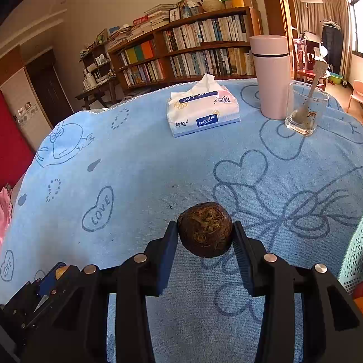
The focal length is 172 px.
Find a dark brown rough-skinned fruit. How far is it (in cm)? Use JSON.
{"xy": [205, 229], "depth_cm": 10.7}
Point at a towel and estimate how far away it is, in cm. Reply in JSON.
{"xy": [149, 168], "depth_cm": 25.8}
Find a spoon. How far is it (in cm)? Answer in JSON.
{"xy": [306, 112], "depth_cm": 22.2}
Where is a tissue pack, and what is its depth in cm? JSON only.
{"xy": [202, 115], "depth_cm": 27.5}
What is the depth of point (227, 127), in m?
0.290
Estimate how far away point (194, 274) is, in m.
0.152
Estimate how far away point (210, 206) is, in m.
0.119
